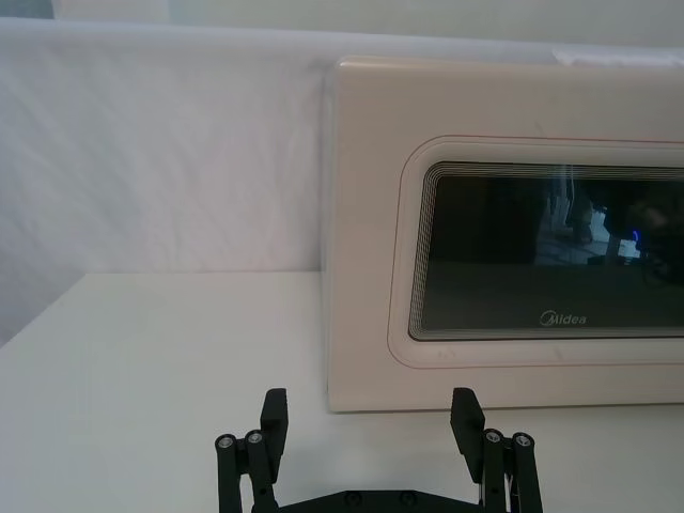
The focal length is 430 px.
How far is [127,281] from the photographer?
0.53 meters

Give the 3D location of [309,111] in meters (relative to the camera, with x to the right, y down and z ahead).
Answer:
(-0.043, -0.171, 0.500)

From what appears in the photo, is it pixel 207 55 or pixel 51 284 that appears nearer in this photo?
pixel 207 55

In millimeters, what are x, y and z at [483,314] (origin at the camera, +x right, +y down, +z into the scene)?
(96, 40, 295)

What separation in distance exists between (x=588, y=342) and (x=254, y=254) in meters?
0.40

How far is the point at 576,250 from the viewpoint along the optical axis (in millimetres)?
282

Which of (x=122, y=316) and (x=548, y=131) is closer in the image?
(x=548, y=131)

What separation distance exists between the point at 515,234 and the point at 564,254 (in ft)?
0.13

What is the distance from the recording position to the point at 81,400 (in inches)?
13.69

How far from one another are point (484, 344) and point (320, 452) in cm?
14.5

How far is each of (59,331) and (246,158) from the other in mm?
274

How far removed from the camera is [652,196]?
10.57 inches

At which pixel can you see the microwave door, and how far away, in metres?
(513, 247), 0.276 metres

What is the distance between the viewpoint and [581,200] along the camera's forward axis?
0.27 m

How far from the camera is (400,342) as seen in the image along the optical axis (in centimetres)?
29.4

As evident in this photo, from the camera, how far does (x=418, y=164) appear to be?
24.2 centimetres

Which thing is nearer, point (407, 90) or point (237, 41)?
point (407, 90)

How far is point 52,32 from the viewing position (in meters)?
0.44
